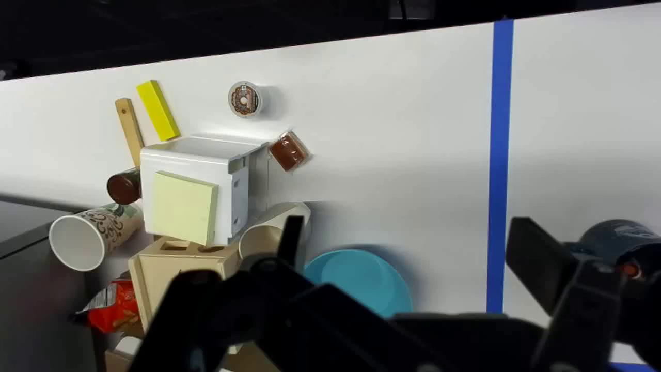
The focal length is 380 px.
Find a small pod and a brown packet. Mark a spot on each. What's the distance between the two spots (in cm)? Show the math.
Small pod: pixel (245, 99), depth ≈ 52.2 cm
Brown packet: pixel (289, 151), depth ≈ 56.5 cm
Offset across the image ≈ 8.7 cm
Depth offset = 56.5 − 52.2 = 4.3 cm
Distance = √(offset across the image² + depth offset²) = √(8.7² + 4.3²) = 9.7 cm
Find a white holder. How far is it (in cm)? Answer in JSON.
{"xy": [234, 196], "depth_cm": 47.4}
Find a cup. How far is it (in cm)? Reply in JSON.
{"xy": [611, 237], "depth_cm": 47.1}
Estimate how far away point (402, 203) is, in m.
0.565
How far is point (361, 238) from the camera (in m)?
0.596
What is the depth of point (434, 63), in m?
0.503
